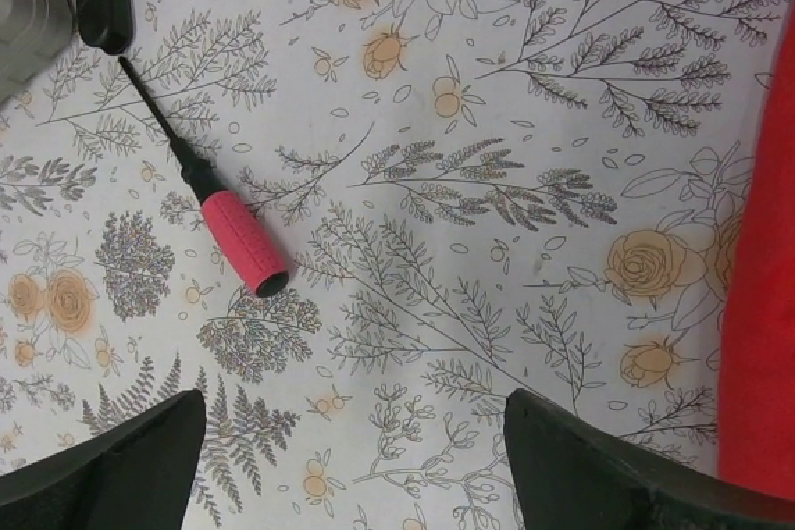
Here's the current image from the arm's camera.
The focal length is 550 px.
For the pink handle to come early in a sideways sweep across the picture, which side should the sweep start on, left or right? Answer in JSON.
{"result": "left"}
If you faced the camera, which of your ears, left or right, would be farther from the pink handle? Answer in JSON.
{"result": "left"}
